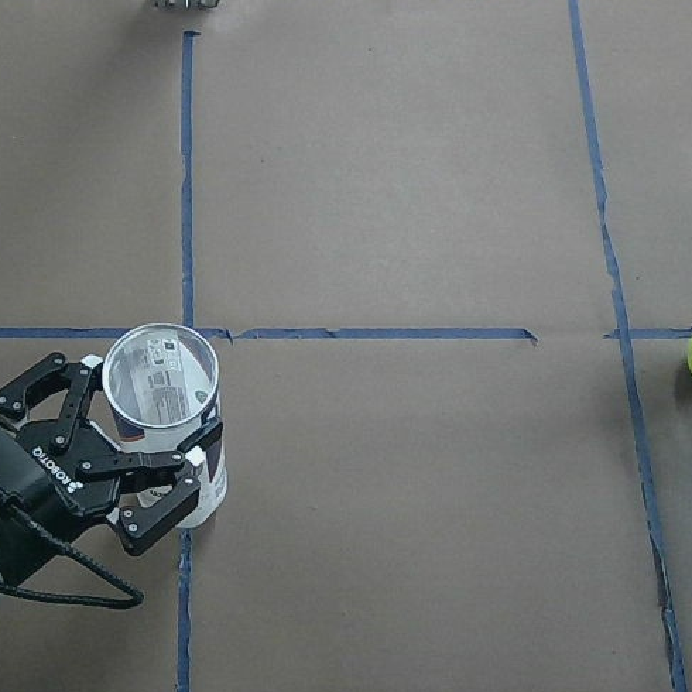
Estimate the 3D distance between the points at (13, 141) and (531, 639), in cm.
66.6
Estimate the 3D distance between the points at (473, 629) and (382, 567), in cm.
8.8
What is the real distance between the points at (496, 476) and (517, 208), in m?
0.273
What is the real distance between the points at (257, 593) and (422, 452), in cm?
19.1
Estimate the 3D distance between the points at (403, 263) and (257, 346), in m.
0.165
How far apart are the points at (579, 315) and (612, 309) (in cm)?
3.2
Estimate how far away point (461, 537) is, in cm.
82.9
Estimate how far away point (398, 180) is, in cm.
96.1
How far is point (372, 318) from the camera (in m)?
0.902
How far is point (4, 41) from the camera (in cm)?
101.8
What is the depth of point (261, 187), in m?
0.954
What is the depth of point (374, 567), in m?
0.821
